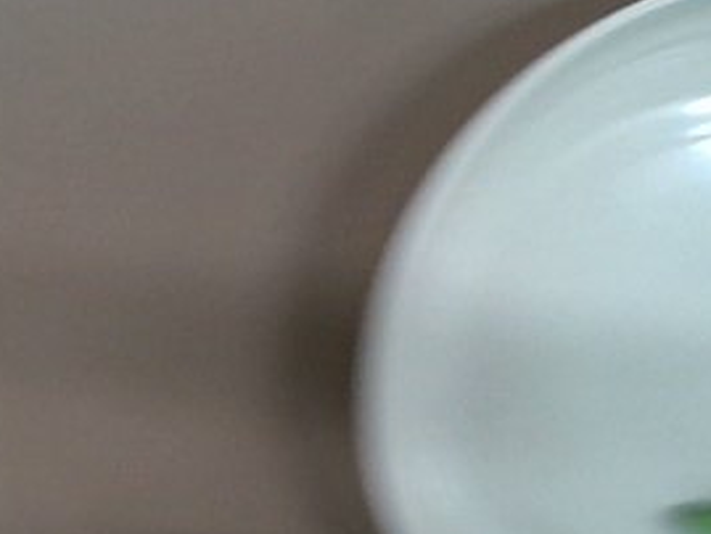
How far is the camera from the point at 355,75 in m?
0.263

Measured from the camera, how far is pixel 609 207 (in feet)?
0.915

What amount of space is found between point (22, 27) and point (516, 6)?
123mm

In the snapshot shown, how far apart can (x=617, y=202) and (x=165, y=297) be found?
0.120 m

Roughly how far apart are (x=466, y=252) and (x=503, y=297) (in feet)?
0.059

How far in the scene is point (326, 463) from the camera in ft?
0.929

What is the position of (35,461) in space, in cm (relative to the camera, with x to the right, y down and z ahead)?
(-8.7, 5.3, 26.8)

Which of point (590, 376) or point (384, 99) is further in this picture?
point (590, 376)

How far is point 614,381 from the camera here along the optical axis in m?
0.290

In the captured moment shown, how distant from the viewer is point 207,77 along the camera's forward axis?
0.256 meters

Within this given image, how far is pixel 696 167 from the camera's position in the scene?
0.923 ft

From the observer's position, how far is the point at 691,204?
0.283 metres

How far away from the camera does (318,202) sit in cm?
26.8

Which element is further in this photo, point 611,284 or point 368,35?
point 611,284

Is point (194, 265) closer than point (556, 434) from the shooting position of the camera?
Yes

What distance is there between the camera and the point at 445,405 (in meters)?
0.278

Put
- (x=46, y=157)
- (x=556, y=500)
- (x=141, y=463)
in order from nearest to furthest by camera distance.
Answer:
(x=46, y=157) < (x=141, y=463) < (x=556, y=500)

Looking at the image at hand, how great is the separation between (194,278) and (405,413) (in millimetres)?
65

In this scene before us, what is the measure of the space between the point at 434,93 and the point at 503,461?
10.1cm

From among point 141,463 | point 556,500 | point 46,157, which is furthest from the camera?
point 556,500

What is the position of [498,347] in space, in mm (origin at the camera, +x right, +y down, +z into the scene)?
(37, 22, 281)

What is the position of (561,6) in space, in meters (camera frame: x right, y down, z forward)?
(0.051, -0.065, 0.270)
